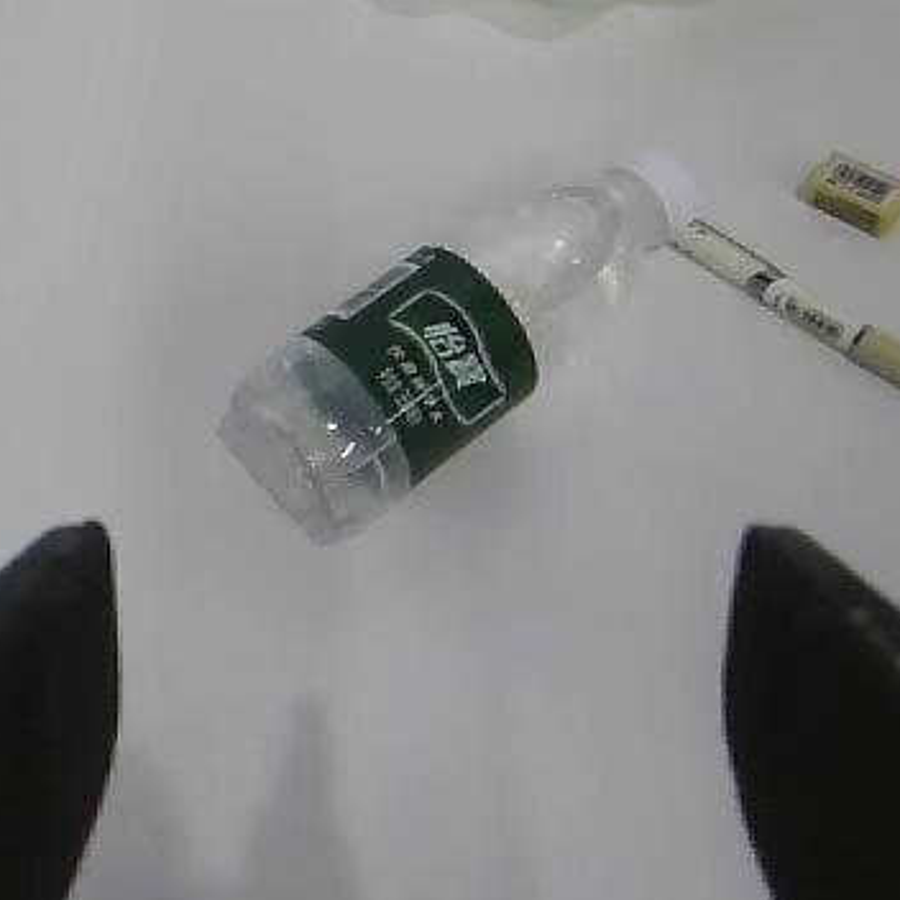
- If only the left half of the picture were blacked out, would the pen seen at (862, 343) be mostly blacked out too?
A. no
B. yes
- A. no
- Laying a cloth over one half of the frame, right or left, which half leaves the yellow eraser seen at (845, 185) uncovered?
A. left
B. right
- A. left
- Viewed from the camera, which direction does the pen seen at (862, 343) move if it trades places with the bottle seen at (402, 374): right or left?
A. right
B. left
- B. left
- If the photo were rotated 180 degrees, would the bottle seen at (402, 374) be to the right or left of the yellow eraser seen at (845, 185)?
A. right
B. left
- A. right
